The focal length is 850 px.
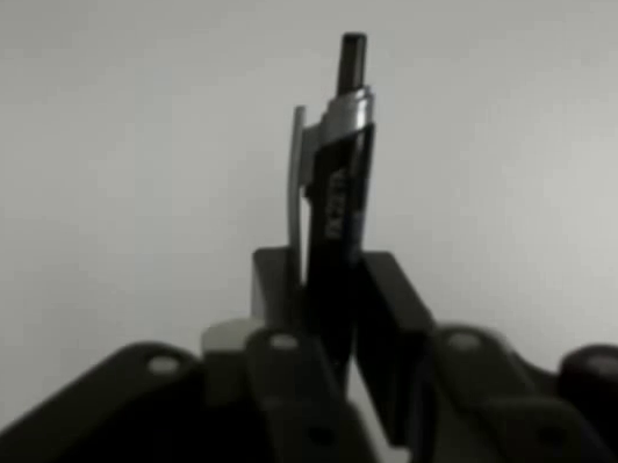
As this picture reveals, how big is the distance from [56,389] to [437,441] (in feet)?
0.578

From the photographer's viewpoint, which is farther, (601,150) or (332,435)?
(601,150)

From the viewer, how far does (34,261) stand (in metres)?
0.266

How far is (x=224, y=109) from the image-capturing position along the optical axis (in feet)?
0.868

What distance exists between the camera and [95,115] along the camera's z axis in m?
0.262

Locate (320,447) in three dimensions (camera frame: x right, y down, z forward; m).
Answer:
(0.001, 0.024, 0.098)

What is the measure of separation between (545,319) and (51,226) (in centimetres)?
15.8

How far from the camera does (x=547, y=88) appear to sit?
0.890ft

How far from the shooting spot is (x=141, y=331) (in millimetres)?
271

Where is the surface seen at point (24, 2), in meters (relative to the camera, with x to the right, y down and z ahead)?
(-0.089, -0.072, 0.256)

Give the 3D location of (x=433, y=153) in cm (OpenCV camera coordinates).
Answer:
(3.7, -2.4, 27.1)

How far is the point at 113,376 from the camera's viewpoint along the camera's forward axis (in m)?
0.115

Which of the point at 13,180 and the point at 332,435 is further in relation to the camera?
the point at 13,180

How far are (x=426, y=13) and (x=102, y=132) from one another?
10.6cm

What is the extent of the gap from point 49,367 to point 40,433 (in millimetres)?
177

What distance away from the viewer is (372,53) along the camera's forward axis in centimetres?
26.6

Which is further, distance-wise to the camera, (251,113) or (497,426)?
(251,113)

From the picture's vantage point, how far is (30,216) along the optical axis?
26.4cm

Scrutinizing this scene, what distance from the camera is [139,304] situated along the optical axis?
27.0 cm

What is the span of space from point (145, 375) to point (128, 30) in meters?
0.170
